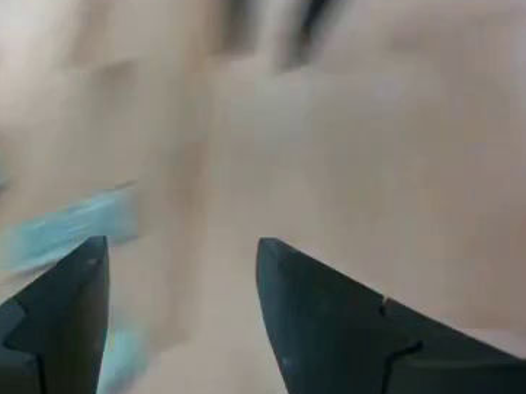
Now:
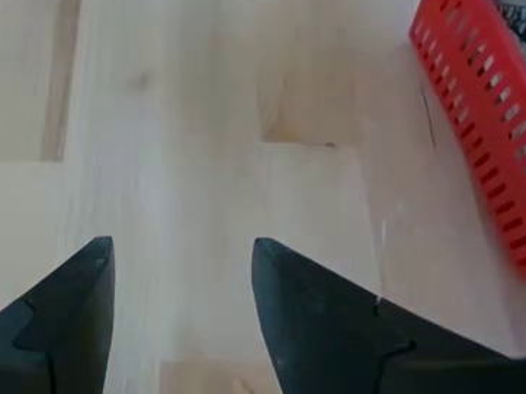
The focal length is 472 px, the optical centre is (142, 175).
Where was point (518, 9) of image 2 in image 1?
out of view
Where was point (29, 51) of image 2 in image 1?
[147, 207]
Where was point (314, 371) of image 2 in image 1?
on the gripper
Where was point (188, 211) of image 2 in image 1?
out of view
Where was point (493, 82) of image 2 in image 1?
out of view
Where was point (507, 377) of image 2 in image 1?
on the gripper
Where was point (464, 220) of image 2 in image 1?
out of view
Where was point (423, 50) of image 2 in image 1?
out of view
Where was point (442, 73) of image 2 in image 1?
out of view
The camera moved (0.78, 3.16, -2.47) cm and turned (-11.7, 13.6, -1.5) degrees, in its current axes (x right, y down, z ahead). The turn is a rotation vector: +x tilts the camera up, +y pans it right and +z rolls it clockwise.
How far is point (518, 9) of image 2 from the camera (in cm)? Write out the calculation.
Match in image 1: out of view, so can't triangulate
Depth ≈ 19.6 cm
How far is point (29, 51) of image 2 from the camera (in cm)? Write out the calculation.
Match in image 1: (147, 207)
Lens distortion: small
Without the rotation = (147, 207) rotated by (11.7, -13.6, 1.5) degrees = (33, 108)
Shift in y = 108 - 51 = 57 px
Pixels from centre = 108 - 175 = -67 px
Depth = (focal length × move down - pixels from centre × move ahead) / shift = (472 × 3.16 - (-67) × (-2.47)) / 57 = (1491.52 - 165.49) / 57 = 1326.03 / 57 = 23.3 cm
